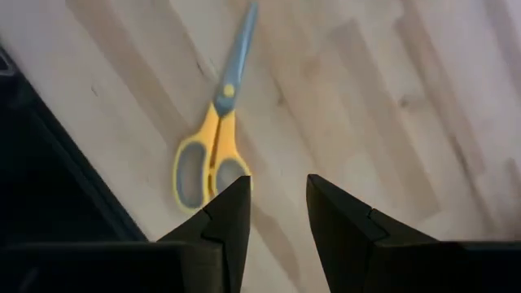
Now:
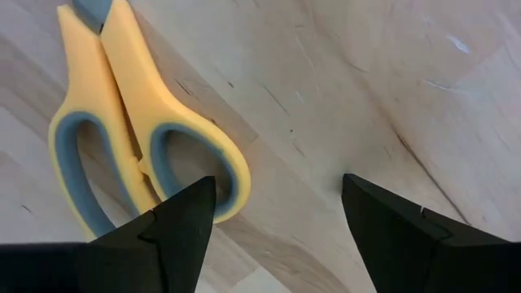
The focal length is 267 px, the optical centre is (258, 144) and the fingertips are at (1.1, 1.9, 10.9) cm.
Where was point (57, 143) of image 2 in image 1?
[181, 155]
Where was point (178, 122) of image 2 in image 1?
[235, 158]
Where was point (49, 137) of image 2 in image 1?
[178, 151]
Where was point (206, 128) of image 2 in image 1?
[245, 163]
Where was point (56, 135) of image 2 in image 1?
[182, 151]
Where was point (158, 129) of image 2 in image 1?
[225, 159]
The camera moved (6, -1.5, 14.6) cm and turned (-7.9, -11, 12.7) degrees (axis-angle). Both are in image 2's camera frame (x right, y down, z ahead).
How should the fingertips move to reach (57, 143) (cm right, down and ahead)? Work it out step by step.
In image 1: (181, 155)
Lens distortion: small
Corrected for the turn = (181, 155) rotated by (7.9, 11, -12.7) degrees = (234, 129)
Disparity in x = 234 - 57 = 177 px
Pixels from centre = 234 - 258 = -24 px
Depth = (focal length * move right - pixels from centre * move ahead) / disparity = (267 * 6 - (-24) * 14.6) / 177 = (1602 - (-350.4)) / 177 = 1952.4 / 177 = 11.0 cm
Right of the camera = (x - centre x) * depth / focal length = (57 - 258) * 11.0 / 267 = -8.3 cm
Down from the camera = (y - centre y) * depth / focal length = (143 - 144) * 11.0 / 267 = 0.0 cm
From the fingertips = (right, down, depth) - fingertips = (-8.3, 0.0, 11.0) - (1.1, 1.9, 10.9) = (-9.4, -1.9, 0.1) cm
Is that point where the fingertips would close? no
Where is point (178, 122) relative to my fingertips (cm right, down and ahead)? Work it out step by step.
In image 1: (235, 158)
Lens distortion: small
Corrected for the turn = (235, 158) rotated by (7.9, 11, -12.7) degrees = (286, 120)
Disparity in x = 286 - 178 = 108 px
Pixels from centre = 286 - 258 = 28 px
Depth = (focal length * move right - pixels from centre * move ahead) / disparity = (267 * 6 - 28 * 14.6) / 108 = (1602 - 408.8) / 108 = 1193.2 / 108 = 11.0 cm
Right of the camera = (x - centre x) * depth / focal length = (178 - 258) * 11.0 / 267 = -3.3 cm
Down from the camera = (y - centre y) * depth / focal length = (122 - 144) * 11.0 / 267 = -0.9 cm
From the fingertips = (right, down, depth) - fingertips = (-3.3, -0.9, 11.0) - (1.1, 1.9, 10.9) = (-4.4, -2.8, 0.1) cm
Is that point where the fingertips would close? no
